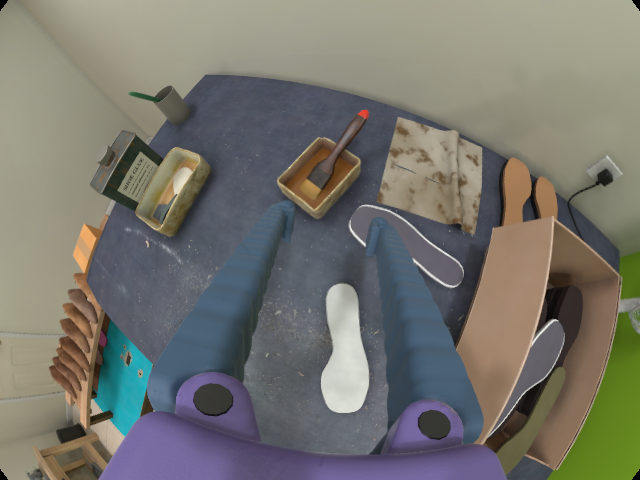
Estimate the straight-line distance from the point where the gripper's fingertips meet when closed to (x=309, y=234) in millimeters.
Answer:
148

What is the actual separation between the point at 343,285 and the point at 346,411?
9.38 inches

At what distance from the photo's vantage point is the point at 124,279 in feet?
1.531

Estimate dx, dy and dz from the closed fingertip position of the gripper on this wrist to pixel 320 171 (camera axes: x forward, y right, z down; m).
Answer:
(0.127, -0.013, -0.112)

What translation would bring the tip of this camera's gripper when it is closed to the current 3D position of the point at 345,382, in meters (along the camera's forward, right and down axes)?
(0.063, 0.031, 0.267)

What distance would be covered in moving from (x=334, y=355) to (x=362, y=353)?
49mm

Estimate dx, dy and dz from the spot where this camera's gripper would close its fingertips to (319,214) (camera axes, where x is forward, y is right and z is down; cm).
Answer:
(12.0, -1.5, -3.0)

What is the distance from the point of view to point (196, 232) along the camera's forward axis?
1.551 feet

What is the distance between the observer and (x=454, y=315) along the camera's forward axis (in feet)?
1.248

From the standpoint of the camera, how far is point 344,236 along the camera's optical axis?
43.8cm

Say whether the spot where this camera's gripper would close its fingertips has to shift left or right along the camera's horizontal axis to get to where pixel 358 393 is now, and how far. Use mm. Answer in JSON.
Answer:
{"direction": "right", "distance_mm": 54}

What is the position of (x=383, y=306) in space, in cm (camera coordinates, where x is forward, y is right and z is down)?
(14.9, 4.2, 4.4)

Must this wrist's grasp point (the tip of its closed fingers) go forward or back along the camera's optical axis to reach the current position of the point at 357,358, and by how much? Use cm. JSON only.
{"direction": "forward", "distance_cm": 7.2}

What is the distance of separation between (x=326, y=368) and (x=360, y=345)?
73mm

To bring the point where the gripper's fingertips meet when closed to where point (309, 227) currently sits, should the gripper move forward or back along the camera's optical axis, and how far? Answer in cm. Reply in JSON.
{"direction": "forward", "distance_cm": 14.7}

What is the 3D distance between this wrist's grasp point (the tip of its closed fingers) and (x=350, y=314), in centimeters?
17.6

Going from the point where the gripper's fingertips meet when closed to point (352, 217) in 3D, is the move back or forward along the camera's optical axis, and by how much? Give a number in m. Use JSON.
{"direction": "forward", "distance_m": 0.135}

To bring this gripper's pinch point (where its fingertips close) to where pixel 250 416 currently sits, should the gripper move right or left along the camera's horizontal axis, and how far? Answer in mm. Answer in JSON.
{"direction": "left", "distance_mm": 29}

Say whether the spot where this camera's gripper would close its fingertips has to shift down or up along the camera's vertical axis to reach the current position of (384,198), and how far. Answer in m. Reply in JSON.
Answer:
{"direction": "up", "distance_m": 0.065}

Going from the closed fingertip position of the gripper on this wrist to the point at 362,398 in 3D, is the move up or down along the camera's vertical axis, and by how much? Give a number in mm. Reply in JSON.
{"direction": "down", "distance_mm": 299}
